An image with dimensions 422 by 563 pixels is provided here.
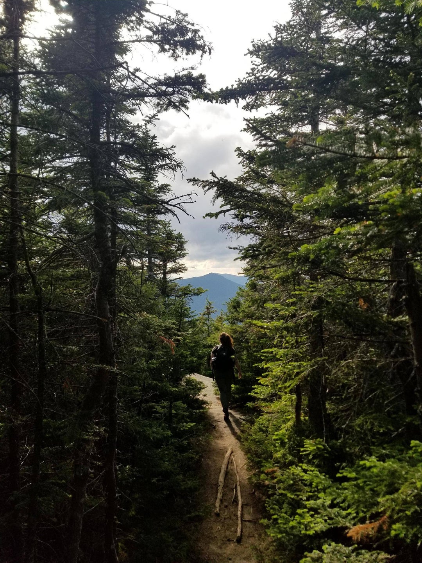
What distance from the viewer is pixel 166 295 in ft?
44.3

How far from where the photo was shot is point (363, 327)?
4570 millimetres

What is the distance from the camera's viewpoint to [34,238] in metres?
6.51

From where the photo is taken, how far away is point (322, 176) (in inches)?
134

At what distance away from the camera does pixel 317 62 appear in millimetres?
6688

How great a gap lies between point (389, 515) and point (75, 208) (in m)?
7.96

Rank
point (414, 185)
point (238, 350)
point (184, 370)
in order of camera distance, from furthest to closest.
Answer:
point (238, 350)
point (184, 370)
point (414, 185)

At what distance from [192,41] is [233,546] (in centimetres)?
1062

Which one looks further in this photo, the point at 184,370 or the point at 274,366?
the point at 184,370

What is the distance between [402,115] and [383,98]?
66 cm

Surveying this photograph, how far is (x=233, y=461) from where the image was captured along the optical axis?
29.7 feet

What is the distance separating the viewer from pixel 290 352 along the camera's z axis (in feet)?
21.0

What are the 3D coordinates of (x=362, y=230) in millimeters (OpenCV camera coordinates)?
(1615, -541, 3289)

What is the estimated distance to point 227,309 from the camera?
19.4 m

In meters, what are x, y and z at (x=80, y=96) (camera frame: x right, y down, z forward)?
(-2.96, -4.20, 7.00)

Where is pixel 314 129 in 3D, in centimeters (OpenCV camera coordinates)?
(284, -416, 842)

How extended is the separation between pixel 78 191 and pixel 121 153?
1.55m

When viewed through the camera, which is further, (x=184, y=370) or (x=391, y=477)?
(x=184, y=370)

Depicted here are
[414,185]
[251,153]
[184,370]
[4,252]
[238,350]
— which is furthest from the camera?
[238,350]

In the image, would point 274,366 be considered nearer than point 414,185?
No

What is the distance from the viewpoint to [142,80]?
21.1 ft

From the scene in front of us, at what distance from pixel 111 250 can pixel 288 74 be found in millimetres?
7812

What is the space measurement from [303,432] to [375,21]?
871cm
